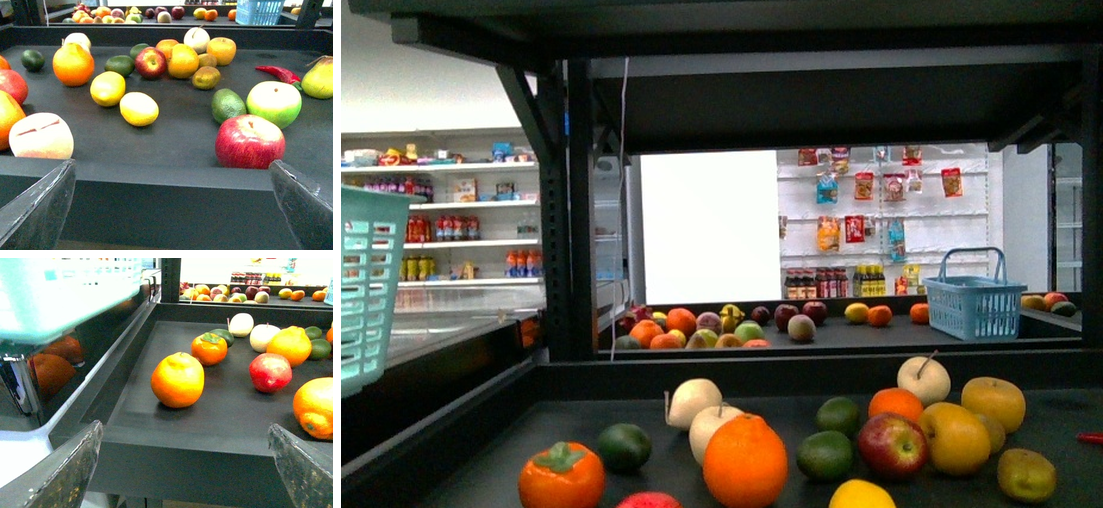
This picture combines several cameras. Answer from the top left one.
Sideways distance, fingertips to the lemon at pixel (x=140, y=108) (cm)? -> 3.0 to the left
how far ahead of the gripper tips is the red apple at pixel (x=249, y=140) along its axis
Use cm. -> 13.1
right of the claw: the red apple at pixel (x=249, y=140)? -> Yes.
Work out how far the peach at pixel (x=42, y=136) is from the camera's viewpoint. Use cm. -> 27.3
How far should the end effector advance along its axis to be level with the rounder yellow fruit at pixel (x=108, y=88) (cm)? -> 33.7
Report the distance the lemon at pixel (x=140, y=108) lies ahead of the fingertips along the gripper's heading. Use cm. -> 26.7
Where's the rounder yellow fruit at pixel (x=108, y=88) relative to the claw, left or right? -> left
